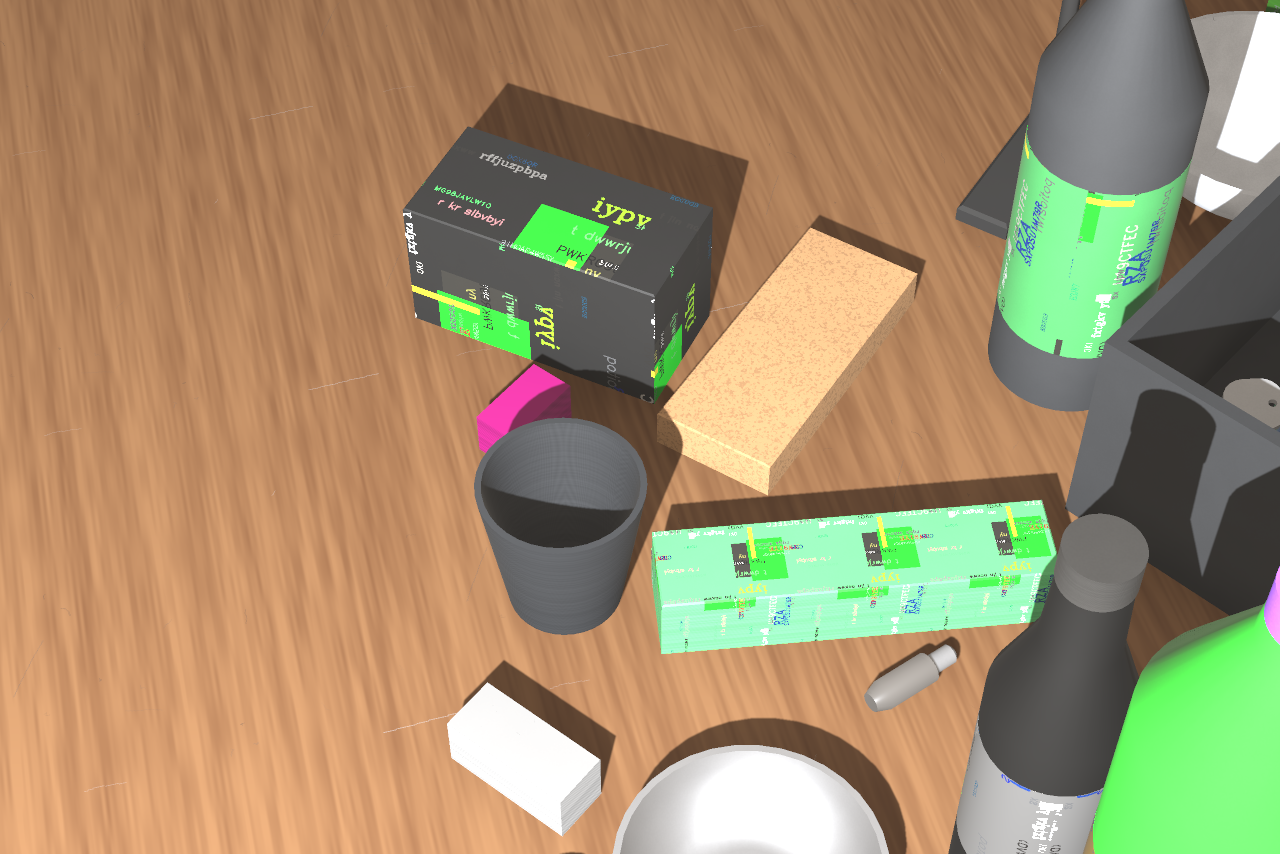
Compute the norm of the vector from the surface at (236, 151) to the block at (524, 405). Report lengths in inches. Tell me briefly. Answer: Close to 10.6 in.
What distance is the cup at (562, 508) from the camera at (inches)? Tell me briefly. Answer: Somewhere near 40.2 in.
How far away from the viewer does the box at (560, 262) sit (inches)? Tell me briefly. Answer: About 41.3 in from the camera.
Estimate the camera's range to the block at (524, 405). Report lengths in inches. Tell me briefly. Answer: Roughly 41.9 in.
